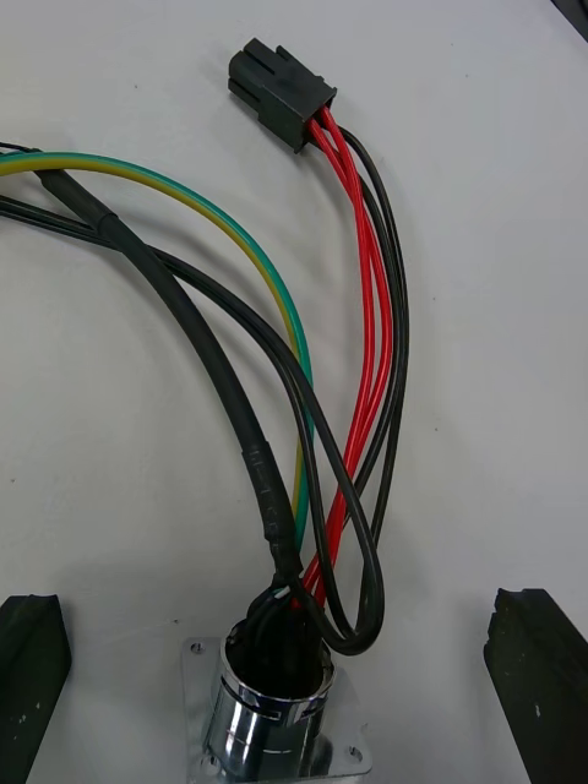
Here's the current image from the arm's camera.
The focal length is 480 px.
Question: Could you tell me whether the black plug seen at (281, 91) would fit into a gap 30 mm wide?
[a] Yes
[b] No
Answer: [a] Yes

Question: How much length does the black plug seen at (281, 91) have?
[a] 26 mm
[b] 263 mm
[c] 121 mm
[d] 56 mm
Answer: [a] 26 mm

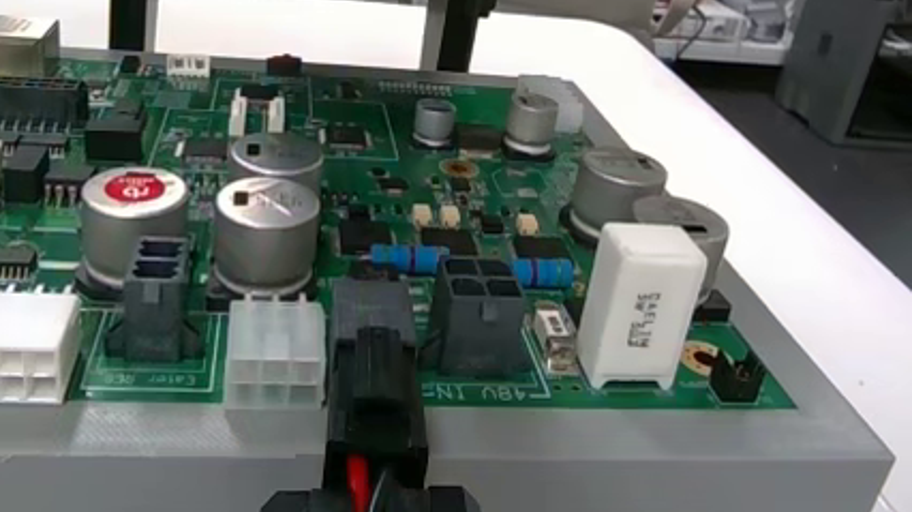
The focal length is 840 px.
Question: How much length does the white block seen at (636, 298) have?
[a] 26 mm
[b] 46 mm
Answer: [a] 26 mm

